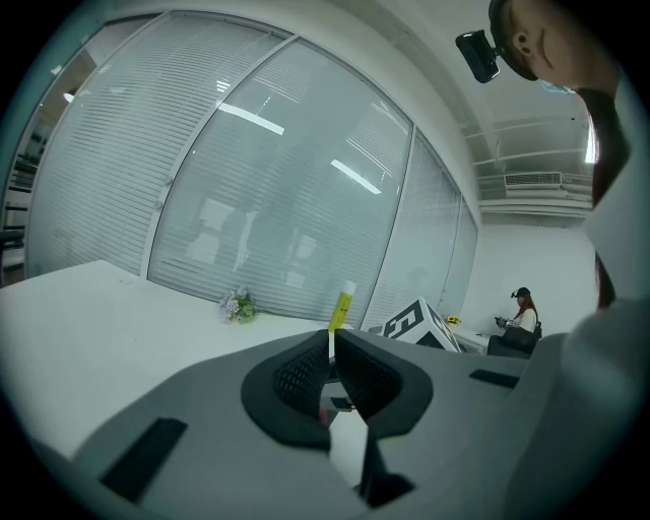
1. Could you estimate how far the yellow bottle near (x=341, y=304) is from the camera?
About 64.1 cm.
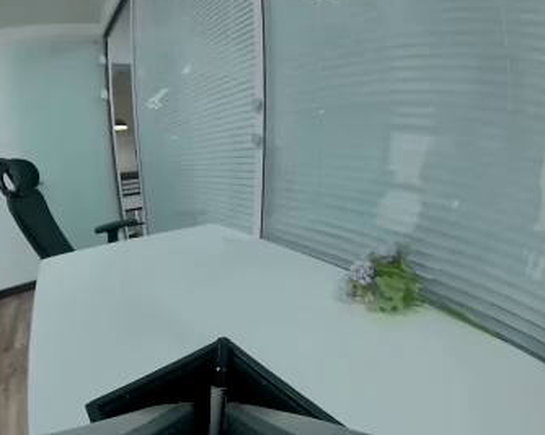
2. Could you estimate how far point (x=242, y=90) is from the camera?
About 72.7 cm.
